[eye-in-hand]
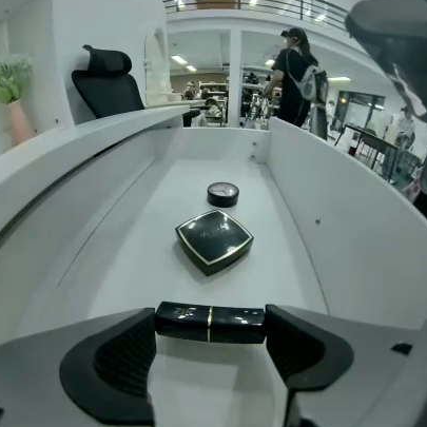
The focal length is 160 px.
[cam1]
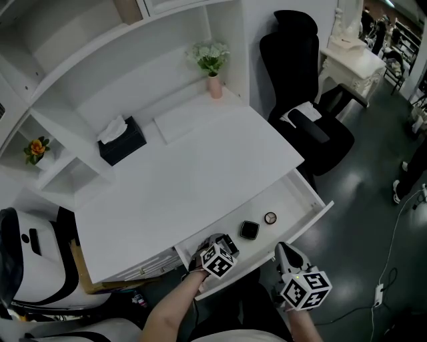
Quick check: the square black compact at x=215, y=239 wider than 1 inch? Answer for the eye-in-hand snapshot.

yep

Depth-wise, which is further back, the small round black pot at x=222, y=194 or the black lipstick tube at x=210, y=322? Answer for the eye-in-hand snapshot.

the small round black pot

